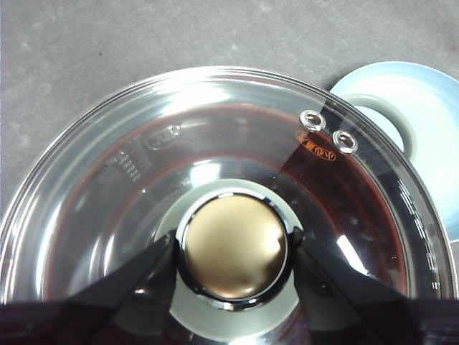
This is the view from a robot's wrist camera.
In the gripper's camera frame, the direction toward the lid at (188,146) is up.
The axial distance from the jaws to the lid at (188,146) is 7.8 cm.
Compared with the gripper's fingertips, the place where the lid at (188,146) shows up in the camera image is higher.
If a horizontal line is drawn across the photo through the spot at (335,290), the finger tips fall above it.
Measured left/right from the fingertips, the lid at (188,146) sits 2.8 cm to the left.
